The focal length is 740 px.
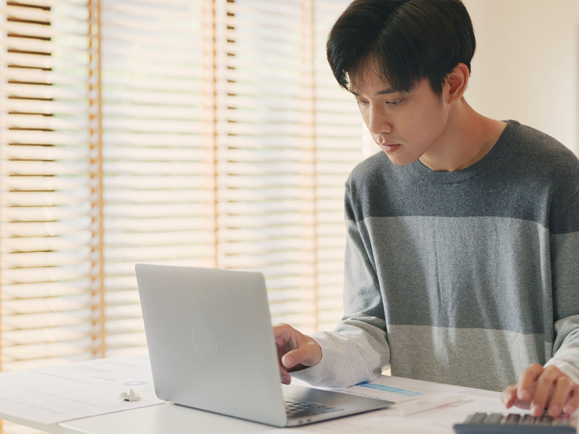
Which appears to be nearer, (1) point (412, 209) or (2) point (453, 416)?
(2) point (453, 416)

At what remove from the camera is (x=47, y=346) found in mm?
2072

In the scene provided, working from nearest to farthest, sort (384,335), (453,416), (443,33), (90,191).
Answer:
(453,416) → (443,33) → (384,335) → (90,191)

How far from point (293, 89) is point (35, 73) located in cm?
89

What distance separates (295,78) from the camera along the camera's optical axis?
8.47 ft

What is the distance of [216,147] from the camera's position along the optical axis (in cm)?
238

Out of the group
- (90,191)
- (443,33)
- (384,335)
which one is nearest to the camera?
(443,33)

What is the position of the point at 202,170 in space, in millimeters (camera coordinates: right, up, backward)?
(-274, 146, -2363)

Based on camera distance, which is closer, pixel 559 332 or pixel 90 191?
pixel 559 332

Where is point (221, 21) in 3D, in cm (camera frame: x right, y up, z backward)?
(-22, 62, -238)

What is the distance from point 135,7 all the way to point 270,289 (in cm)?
100

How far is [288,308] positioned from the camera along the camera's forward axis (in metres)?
2.58

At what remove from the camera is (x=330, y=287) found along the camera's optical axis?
8.92ft

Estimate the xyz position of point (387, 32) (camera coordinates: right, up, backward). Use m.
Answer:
(0.16, 0.30, -1.22)

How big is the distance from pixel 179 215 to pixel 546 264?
1.30m

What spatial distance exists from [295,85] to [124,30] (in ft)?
2.10

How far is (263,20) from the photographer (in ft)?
8.20

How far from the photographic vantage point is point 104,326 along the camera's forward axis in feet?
7.13

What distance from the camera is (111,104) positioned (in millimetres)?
2194

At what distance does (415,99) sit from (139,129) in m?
1.19

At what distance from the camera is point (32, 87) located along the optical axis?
2041 mm

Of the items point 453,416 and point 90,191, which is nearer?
point 453,416

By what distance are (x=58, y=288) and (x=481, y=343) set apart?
4.00 feet
